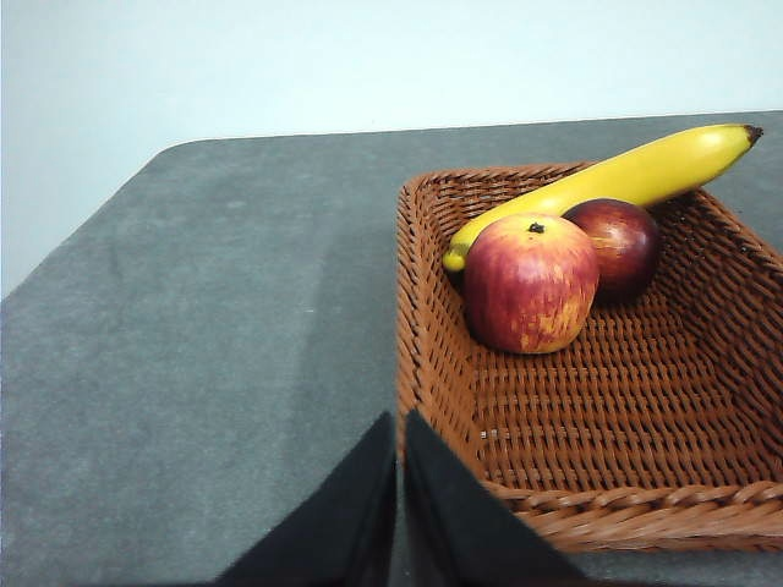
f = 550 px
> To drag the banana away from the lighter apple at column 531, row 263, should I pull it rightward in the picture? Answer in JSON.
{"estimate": "yes"}
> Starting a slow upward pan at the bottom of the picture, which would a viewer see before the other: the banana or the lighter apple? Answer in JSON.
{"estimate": "the lighter apple"}
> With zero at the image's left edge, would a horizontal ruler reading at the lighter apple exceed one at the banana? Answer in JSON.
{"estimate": "no"}
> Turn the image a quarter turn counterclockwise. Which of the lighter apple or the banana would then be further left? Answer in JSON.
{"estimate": "the banana"}
